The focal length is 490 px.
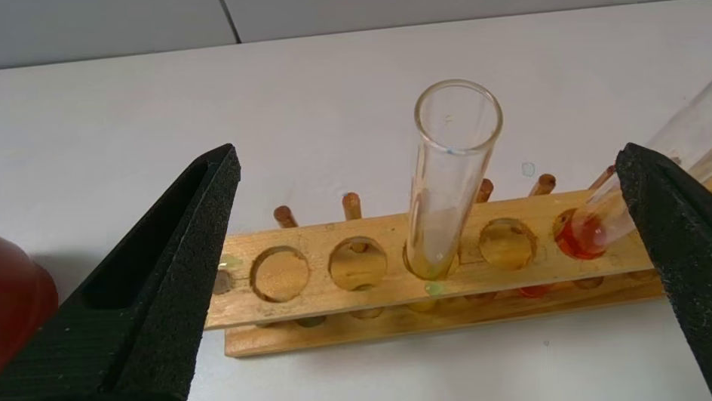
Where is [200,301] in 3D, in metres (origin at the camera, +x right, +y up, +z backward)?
(-0.030, -0.020, -0.099)

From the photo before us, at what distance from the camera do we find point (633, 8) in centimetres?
34.9

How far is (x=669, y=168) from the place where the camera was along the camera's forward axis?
0.10 metres

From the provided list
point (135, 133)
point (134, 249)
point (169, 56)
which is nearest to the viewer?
point (134, 249)

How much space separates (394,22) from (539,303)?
22.1 cm

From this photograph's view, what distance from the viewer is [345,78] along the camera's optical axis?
341mm

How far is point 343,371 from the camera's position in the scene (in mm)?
261

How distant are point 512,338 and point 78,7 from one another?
1.109 ft

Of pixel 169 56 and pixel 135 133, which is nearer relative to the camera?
pixel 135 133

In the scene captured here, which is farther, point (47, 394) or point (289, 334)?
point (289, 334)

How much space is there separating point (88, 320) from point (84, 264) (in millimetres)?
254

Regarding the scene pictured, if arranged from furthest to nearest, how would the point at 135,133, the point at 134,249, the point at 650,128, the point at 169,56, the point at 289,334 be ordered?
the point at 169,56 > the point at 135,133 > the point at 650,128 > the point at 289,334 > the point at 134,249

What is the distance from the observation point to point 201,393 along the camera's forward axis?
264 mm

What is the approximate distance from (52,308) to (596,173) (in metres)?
0.33

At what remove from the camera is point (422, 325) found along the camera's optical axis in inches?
10.01

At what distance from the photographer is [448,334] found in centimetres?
26.4

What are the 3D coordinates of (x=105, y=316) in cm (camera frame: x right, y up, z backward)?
(-3.7, -1.7, -7.6)

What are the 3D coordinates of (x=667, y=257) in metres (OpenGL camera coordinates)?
(0.065, -0.012, -0.097)

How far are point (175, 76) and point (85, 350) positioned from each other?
317 millimetres

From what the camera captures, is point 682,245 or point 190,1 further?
point 190,1

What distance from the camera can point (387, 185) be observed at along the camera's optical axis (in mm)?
303

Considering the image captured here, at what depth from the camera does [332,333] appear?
0.26 metres

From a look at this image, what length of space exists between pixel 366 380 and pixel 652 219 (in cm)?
18.9
